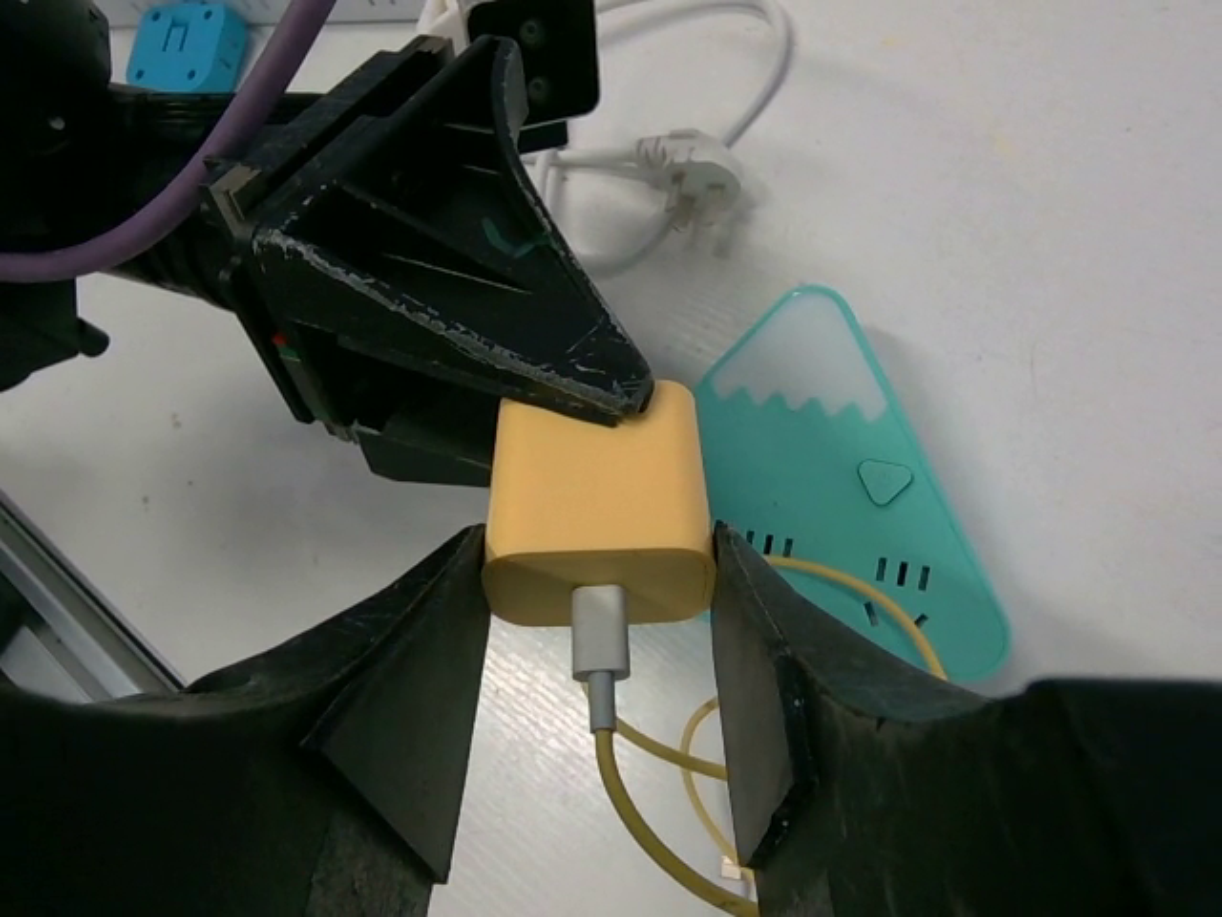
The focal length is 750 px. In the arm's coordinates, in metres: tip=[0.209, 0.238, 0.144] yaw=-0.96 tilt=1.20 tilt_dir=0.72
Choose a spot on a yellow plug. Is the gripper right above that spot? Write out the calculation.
Yellow plug: pixel (596, 505)
Going straight down, the gripper lands at: (599, 548)
Gap right in the picture ≈ 0.005 m
Gap up in the picture ≈ 0.005 m
Picture right, in the arm's axes = (cos(yaw), sin(yaw)) = (cos(-0.96), sin(-0.96)) = (0.574, -0.819)
Picture up, in the arm's axes = (-sin(yaw), cos(yaw)) = (0.819, 0.574)
Move = gap right * picture right + gap up * picture up = 0.005 * (0.574, -0.819) + 0.005 * (0.819, 0.574) = (0.007, -0.001) m
Goal = tip + move = (0.209, 0.238) + (0.007, -0.001) = (0.216, 0.237) m
Distance to move = sqrt(0.007^2 + (-0.001)^2) = 0.007 m
Lined up (within 0.02 m)? 0.007 < 0.02, so yes
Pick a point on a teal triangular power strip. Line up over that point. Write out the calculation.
Teal triangular power strip: pixel (816, 467)
Going straight down, the gripper lands at: (599, 548)
Gap right in the picture ≈ 0.039 m
Gap up in the picture ≈ 0.042 m
Picture right, in the arm's axes = (cos(yaw), sin(yaw)) = (cos(-0.96), sin(-0.96)) = (0.574, -0.819)
Picture up, in the arm's axes = (-sin(yaw), cos(yaw)) = (0.819, 0.574)
Move = gap right * picture right + gap up * picture up = 0.039 * (0.574, -0.819) + 0.042 * (0.819, 0.574) = (0.057, -0.008) m
Goal = tip + move = (0.209, 0.238) + (0.057, -0.008) = (0.266, 0.230) m
Distance to move = sqrt(0.057^2 + (-0.008)^2) = 0.058 m
Lined up before moving (within 0.02 m)? 0.058 >= 0.02, so no
